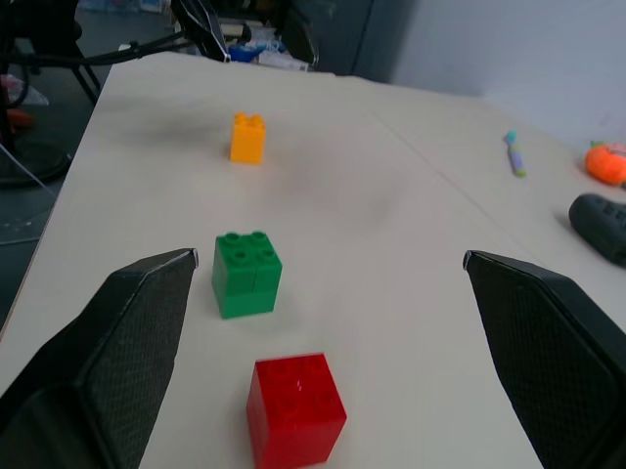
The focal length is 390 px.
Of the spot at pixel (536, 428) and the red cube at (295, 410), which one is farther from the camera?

the red cube at (295, 410)

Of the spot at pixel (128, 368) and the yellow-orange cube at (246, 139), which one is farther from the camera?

the yellow-orange cube at (246, 139)

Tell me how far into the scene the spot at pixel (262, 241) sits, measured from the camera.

22.5 cm

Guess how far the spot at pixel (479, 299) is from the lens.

9.5 cm

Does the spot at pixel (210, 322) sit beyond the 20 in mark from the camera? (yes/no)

no

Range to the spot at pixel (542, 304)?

7.0 cm

